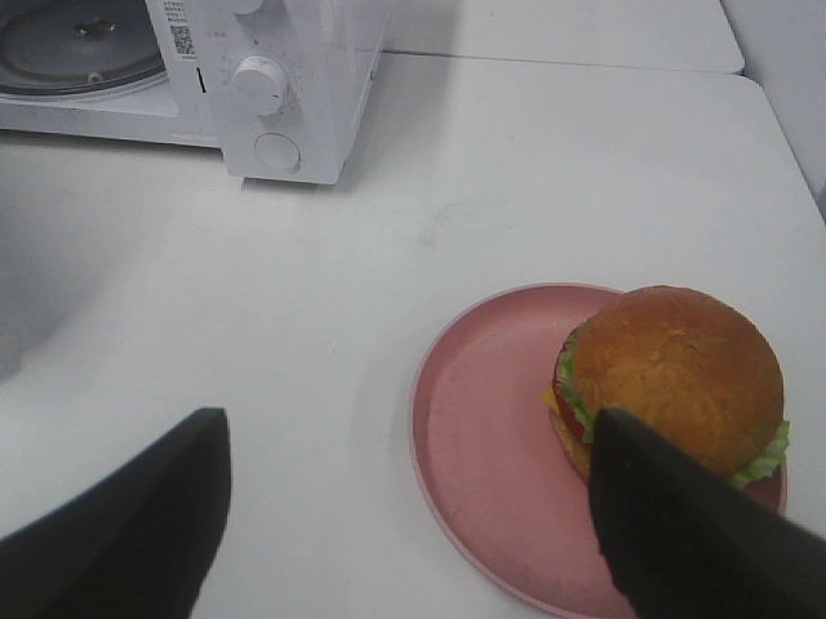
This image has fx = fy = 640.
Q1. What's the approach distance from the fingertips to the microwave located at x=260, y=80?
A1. 36.8 cm

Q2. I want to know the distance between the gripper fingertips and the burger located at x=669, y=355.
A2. 22.8 cm

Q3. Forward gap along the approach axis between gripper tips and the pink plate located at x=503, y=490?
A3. 19.4 cm

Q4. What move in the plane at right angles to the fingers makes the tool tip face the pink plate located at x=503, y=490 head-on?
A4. right 5.5 cm and down 16.4 cm

